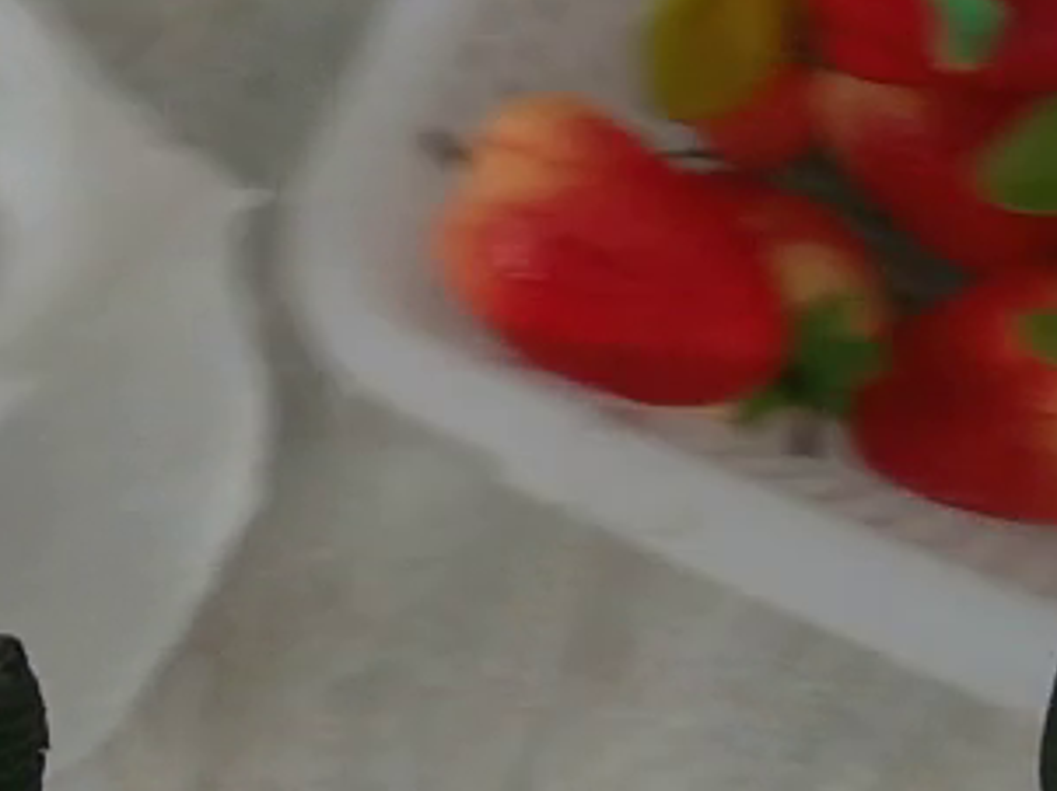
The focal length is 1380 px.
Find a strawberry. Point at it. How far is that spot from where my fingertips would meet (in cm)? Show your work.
Where the fingertips would meet: pixel (543, 705), depth ≈ 9.5 cm
Strawberry: pixel (607, 264), depth ≈ 25.4 cm
Ahead = object depth − fingertip depth = 25.4 − 9.5 = 15.9 cm
Right of the fingertips ≈ 1.5 cm
Down from the fingertips ≈ -2.4 cm
Total distance = √(ahead² + right² + down²) = √(15.9² + 1.5² + (-2.4)²) = 16.1 cm
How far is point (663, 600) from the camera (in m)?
0.321
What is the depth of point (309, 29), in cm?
42.0
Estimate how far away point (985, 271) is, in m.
0.294
